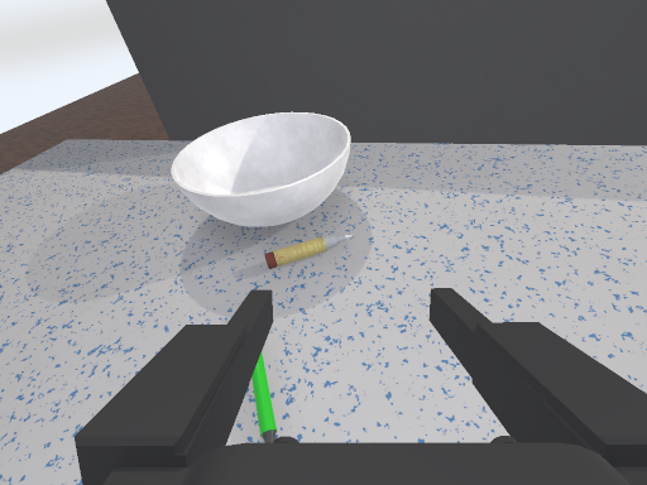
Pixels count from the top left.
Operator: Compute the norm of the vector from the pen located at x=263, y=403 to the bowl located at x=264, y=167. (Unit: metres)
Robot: ~0.302 m.
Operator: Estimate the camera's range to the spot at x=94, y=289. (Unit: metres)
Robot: ~0.314 m.
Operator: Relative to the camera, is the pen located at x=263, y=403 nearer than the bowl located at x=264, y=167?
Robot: Yes.
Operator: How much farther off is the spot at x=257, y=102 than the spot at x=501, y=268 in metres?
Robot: ~0.504 m.
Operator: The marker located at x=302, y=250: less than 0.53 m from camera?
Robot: Yes.
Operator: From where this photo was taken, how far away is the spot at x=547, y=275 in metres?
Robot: ~0.261 m.
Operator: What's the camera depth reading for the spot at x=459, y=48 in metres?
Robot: ~0.592 m.
